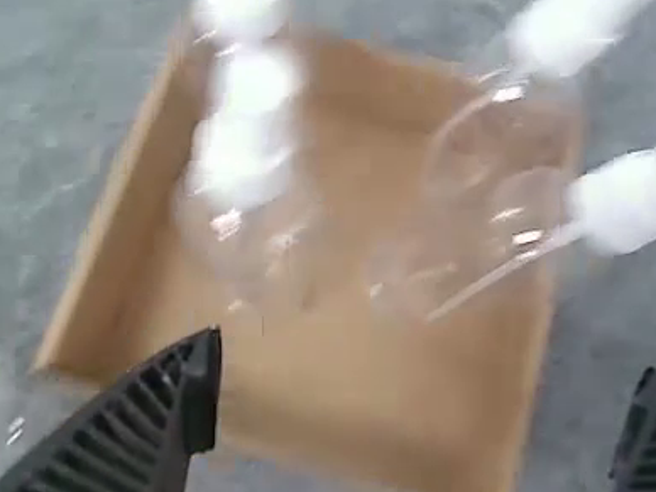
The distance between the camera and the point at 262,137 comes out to 190 mm.
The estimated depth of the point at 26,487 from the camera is 92 mm.
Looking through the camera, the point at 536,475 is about 317 mm away.
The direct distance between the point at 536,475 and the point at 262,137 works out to 203 mm.
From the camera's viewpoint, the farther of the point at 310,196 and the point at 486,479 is the point at 310,196.
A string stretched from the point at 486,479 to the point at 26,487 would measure 246 mm.
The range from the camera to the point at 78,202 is 351 mm.
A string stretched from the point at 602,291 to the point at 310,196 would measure 141 mm.
